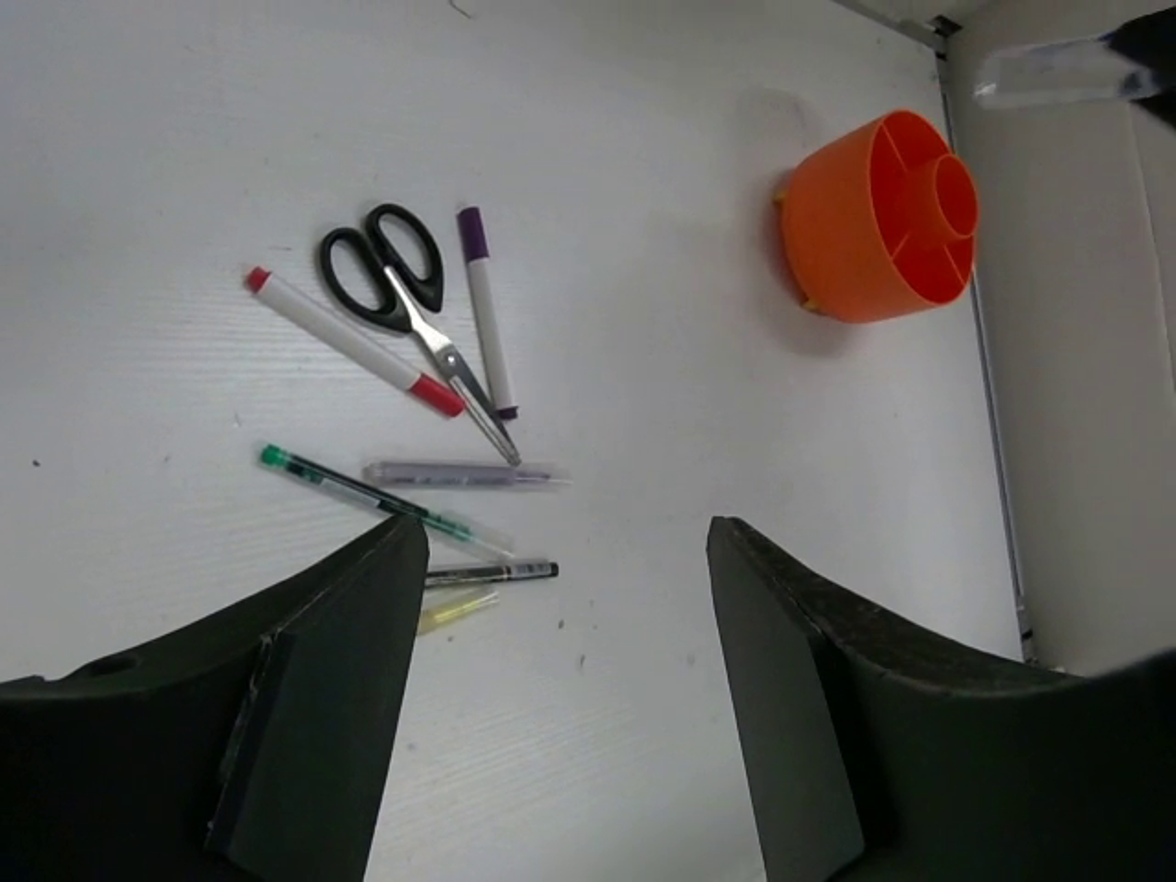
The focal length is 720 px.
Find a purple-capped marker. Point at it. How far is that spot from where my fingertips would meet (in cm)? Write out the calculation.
Where the fingertips would meet: pixel (565, 529), depth ≈ 14.9 cm
Purple-capped marker: pixel (482, 331), depth ≈ 40.9 cm
Forward = object depth − fingertip depth = 40.9 − 14.9 = 26.0 cm
Right of the fingertips ≈ -5.7 cm
Down from the fingertips ≈ -8.4 cm
Straight-line distance = √(forward² + right² + down²) = √(26.0² + (-5.7)² + (-8.4)²) = 27.9 cm
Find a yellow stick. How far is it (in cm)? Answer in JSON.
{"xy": [456, 612], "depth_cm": 38.3}
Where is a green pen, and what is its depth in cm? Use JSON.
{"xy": [359, 491], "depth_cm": 35.5}
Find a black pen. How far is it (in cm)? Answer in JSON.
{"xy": [495, 572], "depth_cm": 39.7}
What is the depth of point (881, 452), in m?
0.635
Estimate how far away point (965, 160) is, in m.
0.822
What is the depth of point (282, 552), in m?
0.338
